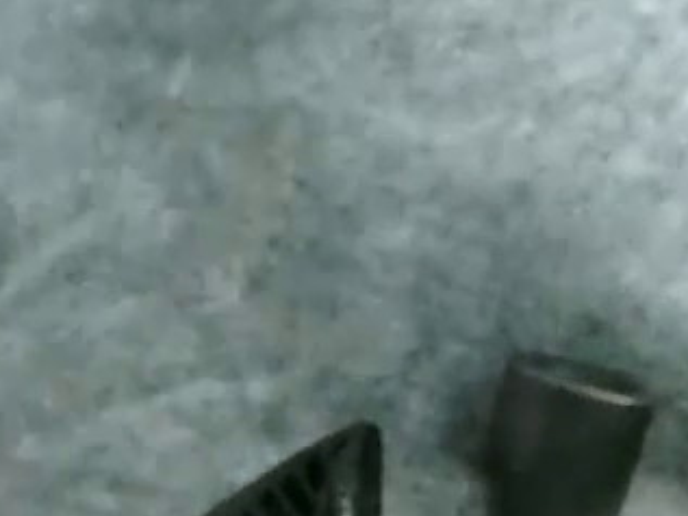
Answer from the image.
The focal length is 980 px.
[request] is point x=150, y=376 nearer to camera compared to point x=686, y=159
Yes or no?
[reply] No
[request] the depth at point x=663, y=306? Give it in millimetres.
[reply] 113 millimeters
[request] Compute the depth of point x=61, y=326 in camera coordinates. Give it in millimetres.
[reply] 135 millimeters
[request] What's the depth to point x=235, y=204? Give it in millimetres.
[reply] 127 millimeters
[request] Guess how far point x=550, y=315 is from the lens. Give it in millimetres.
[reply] 117 millimeters
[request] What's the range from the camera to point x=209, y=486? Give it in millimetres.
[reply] 130 millimeters
